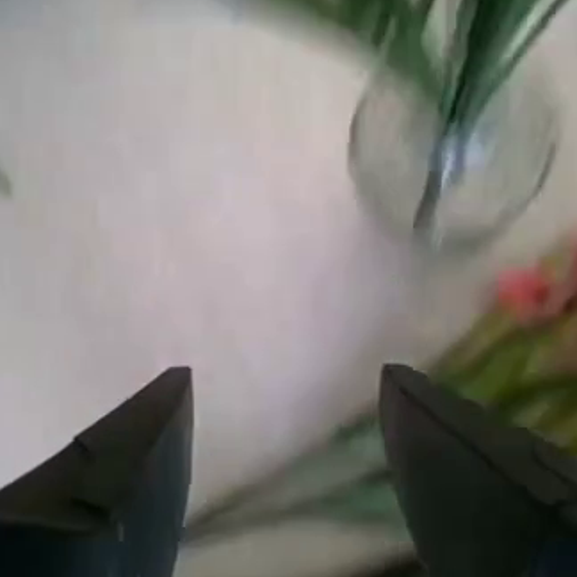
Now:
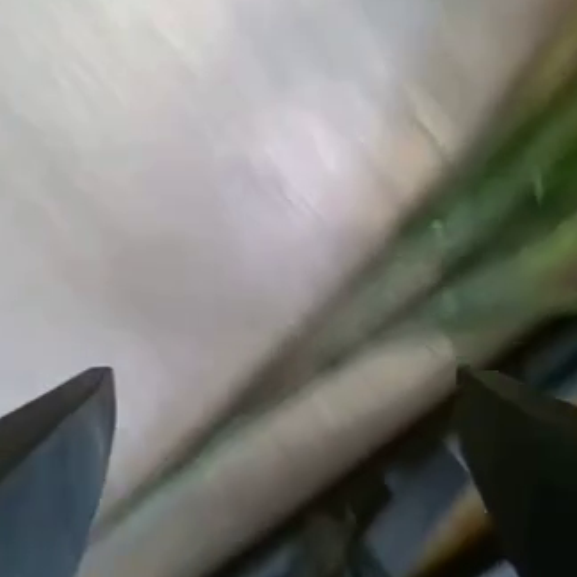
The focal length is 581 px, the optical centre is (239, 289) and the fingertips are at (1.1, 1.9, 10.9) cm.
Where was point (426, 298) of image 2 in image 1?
[345, 493]
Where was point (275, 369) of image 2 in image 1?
[222, 512]
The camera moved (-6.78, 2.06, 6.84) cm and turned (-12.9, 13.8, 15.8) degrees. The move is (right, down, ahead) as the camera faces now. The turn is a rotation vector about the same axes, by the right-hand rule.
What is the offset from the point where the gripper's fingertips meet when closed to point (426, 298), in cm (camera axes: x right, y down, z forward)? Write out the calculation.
In image 1: (345, 493)
Lens distortion: small
Corrected for the turn = (345, 493) rotated by (12.9, -13.8, -15.8) degrees = (234, 338)
Disparity in x = 234 - 426 = -192 px
Pixels from centre = 234 - 239 = -5 px
Depth = (focal length * move right - pixels from centre * move ahead) / disparity = (581 * (-6.78) - (-5) * 6.84) / (-192) = (-3939.18 - (-34.2)) / (-192) = -3904.98 / (-192) = 20.3 cm
Right of the camera = (x - centre x) * depth / focal length = (426 - 239) * 20.3 / 581 = 6.5 cm
Down from the camera = (y - centre y) * depth / focal length = (298 - 289) * 20.3 / 581 = 0.3 cm
Offset = (right, down, depth) - fingertips = (6.5, 0.3, 20.3) - (1.1, 1.9, 10.9) = (5.4, -1.6, 9.4) cm
Between the fingers? no
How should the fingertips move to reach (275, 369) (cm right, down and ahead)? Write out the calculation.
In image 1: (222, 512)
Lens distortion: small
Corrected for the turn = (222, 512) rotated by (12.9, -13.8, -15.8) degrees = (127, 391)
Disparity in x = 127 - 275 = -148 px
Pixels from centre = 127 - 239 = -112 px
Depth = (focal length * move right - pixels from centre * move ahead) / disparity = (581 * (-6.78) - (-112) * 6.84) / (-148) = (-3939.18 - (-766.08)) / (-148) = -3173.1 / (-148) = 21.4 cm
Right of the camera = (x - centre x) * depth / focal length = (275 - 239) * 21.4 / 581 = 1.3 cm
Down from the camera = (y - centre y) * depth / focal length = (369 - 289) * 21.4 / 581 = 2.9 cm
Offset = (right, down, depth) - fingertips = (1.3, 2.9, 21.4) - (1.1, 1.9, 10.9) = (0.2, 1.0, 10.5) cm
Between the fingers? no
